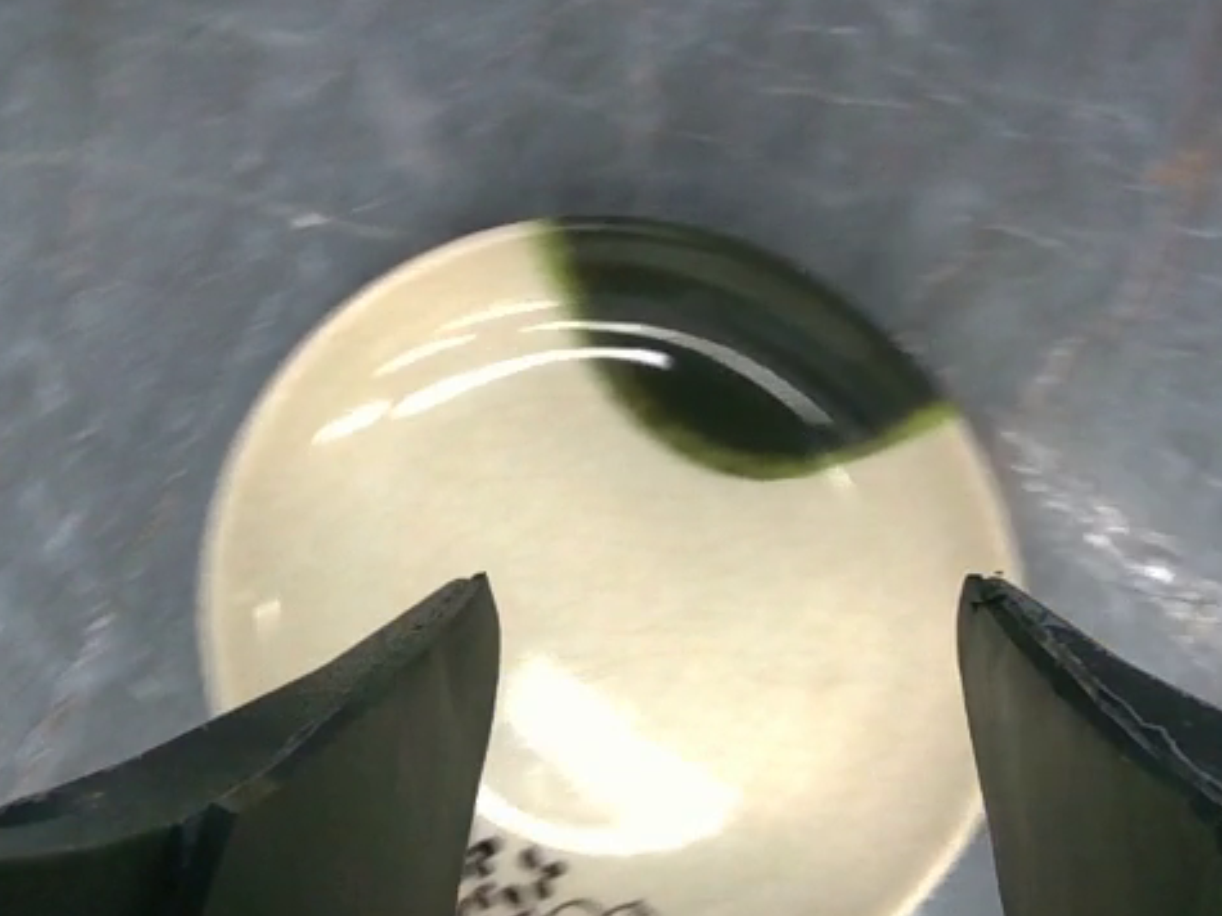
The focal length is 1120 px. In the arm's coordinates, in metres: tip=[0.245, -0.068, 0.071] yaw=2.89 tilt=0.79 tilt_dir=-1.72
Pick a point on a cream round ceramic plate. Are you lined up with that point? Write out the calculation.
Cream round ceramic plate: pixel (595, 415)
Spot straight below the gripper: (764, 530)
Error right in the image ~ -0.031 m
Error up in the image ~ 0.022 m
Image right, in the arm's axes = (cos(yaw), sin(yaw)) = (cos(2.89), sin(2.89)) = (-0.969, 0.249)
Image up, in the arm's axes = (-sin(yaw), cos(yaw)) = (-0.249, -0.969)
Move = error right * image right + error up * image up = -0.031 * (-0.969, 0.249) + 0.022 * (-0.249, -0.969) = (0.025, -0.029) m
Target = tip + move = (0.245, -0.068) + (0.025, -0.029) = (0.270, -0.097) m
Distance to move = sqrt(0.025**2 + (-0.029)**2) = 0.038 m
Lined up (within 0.02 m)? 0.038 >= 0.02, so no
